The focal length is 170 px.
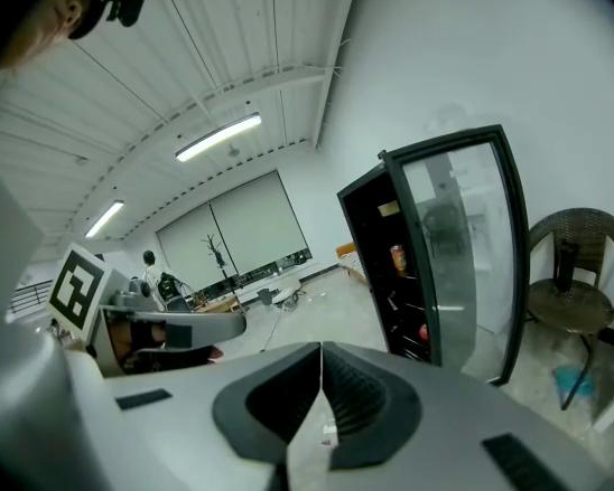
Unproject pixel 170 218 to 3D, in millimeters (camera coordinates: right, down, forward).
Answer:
(-3206, -680, 3471)

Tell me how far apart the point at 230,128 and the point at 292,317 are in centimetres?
251.0

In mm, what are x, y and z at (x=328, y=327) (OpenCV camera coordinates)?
(209, 806, 1549)

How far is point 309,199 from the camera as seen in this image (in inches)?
137.20

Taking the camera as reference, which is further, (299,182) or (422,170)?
(299,182)

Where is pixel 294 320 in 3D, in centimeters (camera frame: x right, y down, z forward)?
(-17.1, 94.0, 201.0)

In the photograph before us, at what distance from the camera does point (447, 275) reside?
1.321ft

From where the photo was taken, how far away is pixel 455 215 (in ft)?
1.227

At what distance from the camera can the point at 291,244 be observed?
3.613m

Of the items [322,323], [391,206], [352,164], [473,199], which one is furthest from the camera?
[352,164]

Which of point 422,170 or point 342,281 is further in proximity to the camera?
point 342,281

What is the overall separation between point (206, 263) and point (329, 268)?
2755 millimetres

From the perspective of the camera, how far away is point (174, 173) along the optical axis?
255.3cm

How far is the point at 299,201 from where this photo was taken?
3.499 meters

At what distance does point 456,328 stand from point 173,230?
484.4 centimetres

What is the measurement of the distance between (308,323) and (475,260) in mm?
1714

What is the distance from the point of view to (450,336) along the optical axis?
1.374 ft

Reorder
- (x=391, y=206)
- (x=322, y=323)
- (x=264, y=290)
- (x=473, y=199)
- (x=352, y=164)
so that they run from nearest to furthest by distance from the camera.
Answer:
(x=473, y=199) < (x=391, y=206) < (x=322, y=323) < (x=352, y=164) < (x=264, y=290)

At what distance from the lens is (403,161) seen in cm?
38.5

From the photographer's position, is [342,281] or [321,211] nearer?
[342,281]

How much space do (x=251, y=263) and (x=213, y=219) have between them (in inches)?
50.74

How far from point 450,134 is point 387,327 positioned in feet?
2.876

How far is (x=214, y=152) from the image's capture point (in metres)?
2.617
